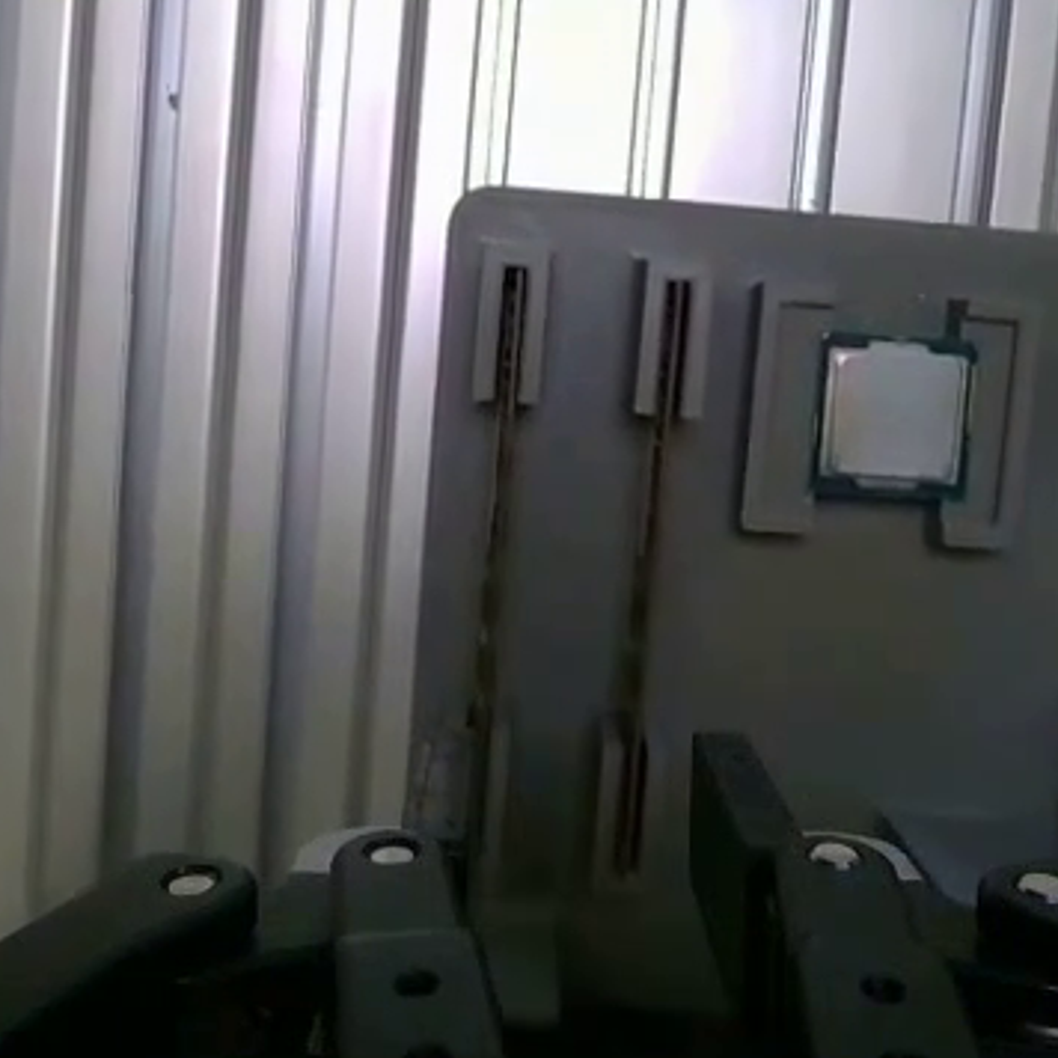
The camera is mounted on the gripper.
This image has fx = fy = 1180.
Query: How wide is the square silver processor chip @ (896, 396) from the gripper's point of view? Roughly is fine.
Result: 3 cm
